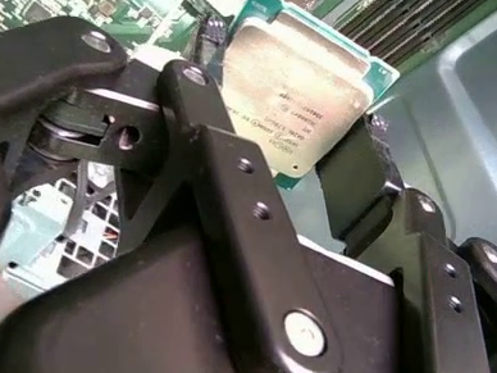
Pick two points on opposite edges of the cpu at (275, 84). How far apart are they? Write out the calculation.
Actual size ~ 4.4 cm
Edge pixels: (224, 51), (346, 131)
Apparent size = sqrt((346 - 224)**2 + (131 - 51)**2) = 146 px
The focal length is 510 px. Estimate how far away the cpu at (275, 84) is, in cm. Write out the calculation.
Depth = focal length * actual size / apparent size = 510 * 4.4 / 146 = 15.4 cm
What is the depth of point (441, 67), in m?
0.268
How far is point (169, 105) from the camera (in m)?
0.107
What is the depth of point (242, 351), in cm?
6.6
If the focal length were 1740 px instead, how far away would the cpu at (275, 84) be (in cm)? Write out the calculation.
Depth = focal length * actual size / apparent size = 1740 * 4.4 / 146 = 52.4 cm
